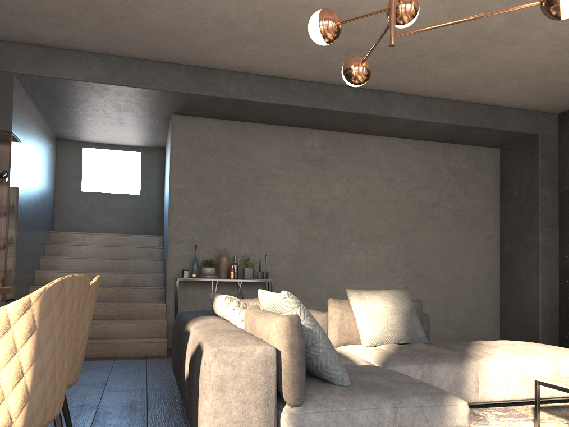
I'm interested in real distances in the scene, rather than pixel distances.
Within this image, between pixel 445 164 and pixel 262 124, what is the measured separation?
103 inches

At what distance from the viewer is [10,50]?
4.91m

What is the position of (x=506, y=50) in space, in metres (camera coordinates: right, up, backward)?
(2.13, 1.55, -4.91)

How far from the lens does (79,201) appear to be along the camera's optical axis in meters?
7.17

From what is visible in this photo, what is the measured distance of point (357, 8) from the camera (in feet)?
13.9

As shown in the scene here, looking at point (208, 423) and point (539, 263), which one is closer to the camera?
point (208, 423)

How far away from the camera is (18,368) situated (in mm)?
1257

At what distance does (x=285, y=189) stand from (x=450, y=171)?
2.40 metres

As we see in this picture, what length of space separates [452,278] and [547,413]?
12.6ft

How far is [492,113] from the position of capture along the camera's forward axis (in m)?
6.35

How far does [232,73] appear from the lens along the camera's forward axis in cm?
549

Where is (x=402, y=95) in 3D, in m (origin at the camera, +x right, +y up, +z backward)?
(1.40, 1.40, -6.03)

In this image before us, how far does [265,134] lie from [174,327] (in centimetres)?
340

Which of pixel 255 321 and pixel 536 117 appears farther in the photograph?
pixel 536 117

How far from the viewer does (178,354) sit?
3025 millimetres

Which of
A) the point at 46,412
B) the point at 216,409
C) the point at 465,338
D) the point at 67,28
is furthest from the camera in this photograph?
the point at 465,338

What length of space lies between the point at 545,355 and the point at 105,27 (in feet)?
14.6

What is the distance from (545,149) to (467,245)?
5.14 feet

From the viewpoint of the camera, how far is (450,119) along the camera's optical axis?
6.18m

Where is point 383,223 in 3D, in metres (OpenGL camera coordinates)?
(1.31, -0.14, -6.59)

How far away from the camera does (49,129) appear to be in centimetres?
661

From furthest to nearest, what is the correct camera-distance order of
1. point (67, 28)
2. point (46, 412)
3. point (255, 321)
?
point (67, 28) > point (255, 321) > point (46, 412)
